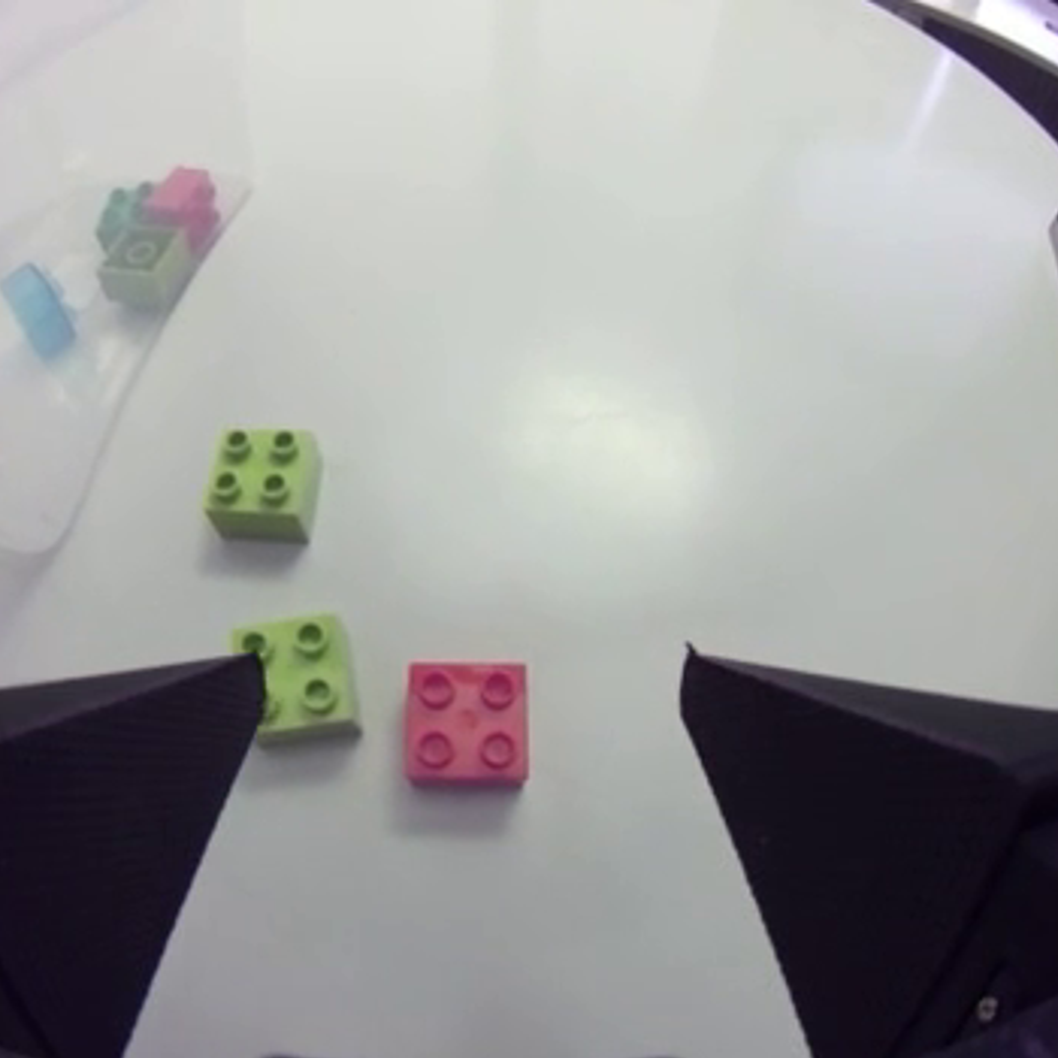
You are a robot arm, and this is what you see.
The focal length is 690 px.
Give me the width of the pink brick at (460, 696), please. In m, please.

roughly 0.031 meters

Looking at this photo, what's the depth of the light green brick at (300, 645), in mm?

Depth: 179 millimeters.

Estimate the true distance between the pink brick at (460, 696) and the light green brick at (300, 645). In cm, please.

Best guess: 4.5 centimeters.

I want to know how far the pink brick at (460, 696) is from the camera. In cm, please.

It's 17.5 centimeters away.

